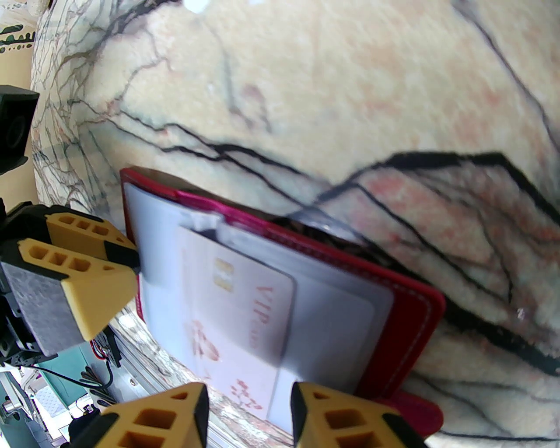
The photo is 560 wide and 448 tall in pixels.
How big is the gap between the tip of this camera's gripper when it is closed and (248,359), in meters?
0.021

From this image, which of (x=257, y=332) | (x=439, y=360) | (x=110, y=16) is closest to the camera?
(x=439, y=360)

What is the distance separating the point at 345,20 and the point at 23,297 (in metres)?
0.161

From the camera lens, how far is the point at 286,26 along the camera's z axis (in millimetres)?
68

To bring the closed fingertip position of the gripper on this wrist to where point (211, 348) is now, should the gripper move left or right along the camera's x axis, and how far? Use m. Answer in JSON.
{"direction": "left", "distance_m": 0.021}

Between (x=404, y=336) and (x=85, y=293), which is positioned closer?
(x=404, y=336)

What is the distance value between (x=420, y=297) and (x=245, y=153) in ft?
0.220

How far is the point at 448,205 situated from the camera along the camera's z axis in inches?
2.22

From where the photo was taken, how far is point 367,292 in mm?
70

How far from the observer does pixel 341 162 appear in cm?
7.2

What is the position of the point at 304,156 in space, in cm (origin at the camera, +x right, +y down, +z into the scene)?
(1.4, -1.9, 7.9)

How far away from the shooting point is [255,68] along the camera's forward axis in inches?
3.14

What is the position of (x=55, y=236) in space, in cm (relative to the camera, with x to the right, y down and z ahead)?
(-11.4, 0.6, 14.1)

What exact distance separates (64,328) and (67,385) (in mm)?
824

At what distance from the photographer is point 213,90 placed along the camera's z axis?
0.305 ft

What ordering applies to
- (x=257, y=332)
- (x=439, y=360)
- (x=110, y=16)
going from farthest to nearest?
(x=110, y=16)
(x=257, y=332)
(x=439, y=360)

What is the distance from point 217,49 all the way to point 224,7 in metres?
0.017

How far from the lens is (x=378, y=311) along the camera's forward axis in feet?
0.228

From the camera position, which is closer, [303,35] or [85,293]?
[303,35]

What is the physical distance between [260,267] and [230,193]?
2.8 cm

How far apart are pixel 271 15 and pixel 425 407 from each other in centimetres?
13.2

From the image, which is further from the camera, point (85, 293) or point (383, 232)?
point (85, 293)

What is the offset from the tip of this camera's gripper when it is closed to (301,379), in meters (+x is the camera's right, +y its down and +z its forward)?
(0.015, 0.006, 0.004)

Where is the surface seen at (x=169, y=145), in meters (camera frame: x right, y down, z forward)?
(-0.035, -0.034, 0.117)

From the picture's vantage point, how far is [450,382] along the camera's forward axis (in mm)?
64

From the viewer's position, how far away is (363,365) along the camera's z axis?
0.076 meters

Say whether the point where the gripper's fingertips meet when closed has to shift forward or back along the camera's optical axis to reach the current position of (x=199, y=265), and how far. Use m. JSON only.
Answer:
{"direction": "forward", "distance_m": 0.022}
